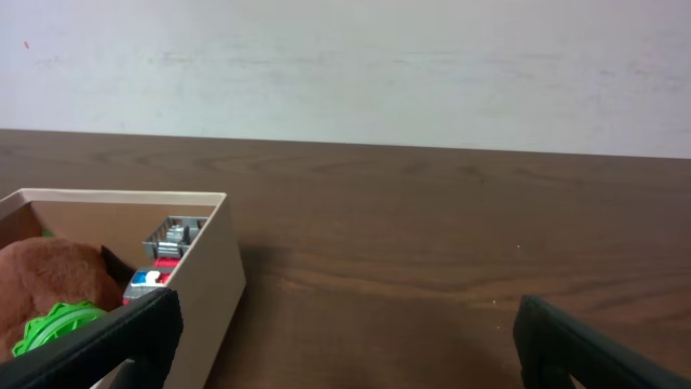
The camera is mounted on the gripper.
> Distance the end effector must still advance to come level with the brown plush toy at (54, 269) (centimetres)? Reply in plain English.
12.2 centimetres ahead.
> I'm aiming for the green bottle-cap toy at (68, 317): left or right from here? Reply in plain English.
My answer: left.
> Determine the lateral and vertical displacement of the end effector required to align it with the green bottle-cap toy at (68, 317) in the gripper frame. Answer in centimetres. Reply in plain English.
Move the gripper 16.8 centimetres left and 8.6 centimetres down.
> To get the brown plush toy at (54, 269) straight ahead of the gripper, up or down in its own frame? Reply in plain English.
For pointing at the brown plush toy at (54, 269), the required vertical shift in the gripper's frame is down.
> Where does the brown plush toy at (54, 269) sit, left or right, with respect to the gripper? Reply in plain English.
Left.
